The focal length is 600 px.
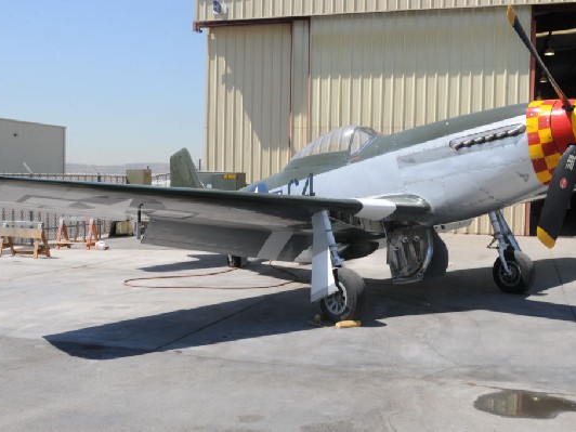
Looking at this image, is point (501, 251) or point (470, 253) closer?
point (501, 251)

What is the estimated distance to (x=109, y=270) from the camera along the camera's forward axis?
1119 centimetres

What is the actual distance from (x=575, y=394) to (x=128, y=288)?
6.60m

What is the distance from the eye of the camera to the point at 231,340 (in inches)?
233

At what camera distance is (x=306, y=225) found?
744 centimetres

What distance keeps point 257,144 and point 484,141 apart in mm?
13458

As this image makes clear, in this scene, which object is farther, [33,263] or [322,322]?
[33,263]

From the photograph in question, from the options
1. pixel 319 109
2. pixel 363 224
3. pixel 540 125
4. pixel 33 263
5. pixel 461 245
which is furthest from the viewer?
pixel 319 109

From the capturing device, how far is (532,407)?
4.01 meters

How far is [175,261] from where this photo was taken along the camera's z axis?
12.6 meters

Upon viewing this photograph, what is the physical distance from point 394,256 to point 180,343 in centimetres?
317

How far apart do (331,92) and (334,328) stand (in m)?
13.1

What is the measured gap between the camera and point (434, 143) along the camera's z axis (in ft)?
22.6

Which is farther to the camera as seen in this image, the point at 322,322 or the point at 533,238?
the point at 533,238

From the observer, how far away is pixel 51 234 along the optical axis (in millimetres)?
18855

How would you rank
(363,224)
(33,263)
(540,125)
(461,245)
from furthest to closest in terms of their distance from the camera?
(461,245) → (33,263) → (363,224) → (540,125)

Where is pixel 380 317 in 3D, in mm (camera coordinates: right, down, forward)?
(1075, 1182, 6962)

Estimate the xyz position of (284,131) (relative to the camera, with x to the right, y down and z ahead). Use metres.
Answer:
(-0.12, -2.69, 19.16)

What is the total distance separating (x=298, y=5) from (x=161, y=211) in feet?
44.4

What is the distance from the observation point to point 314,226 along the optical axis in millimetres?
6933

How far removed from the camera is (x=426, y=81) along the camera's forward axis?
58.1ft

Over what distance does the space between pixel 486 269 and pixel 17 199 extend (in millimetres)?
8261

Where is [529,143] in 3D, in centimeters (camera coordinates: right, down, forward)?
(248, -74, 611)
